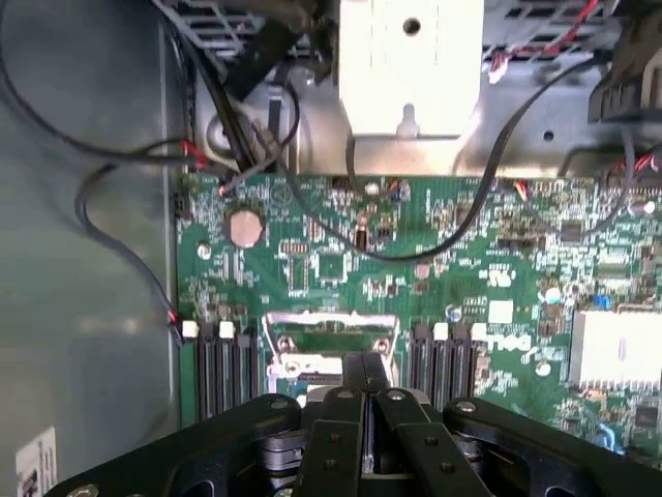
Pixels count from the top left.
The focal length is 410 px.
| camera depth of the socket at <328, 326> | 23.7 centimetres |
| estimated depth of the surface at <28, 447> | 13.0 centimetres |
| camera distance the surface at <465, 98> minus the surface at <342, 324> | -9.7 centimetres |
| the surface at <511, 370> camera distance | 23.6 centimetres |
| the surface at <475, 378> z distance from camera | 23.3 centimetres |
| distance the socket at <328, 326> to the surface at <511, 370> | 11.0 centimetres |
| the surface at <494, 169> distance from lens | 20.4 centimetres |
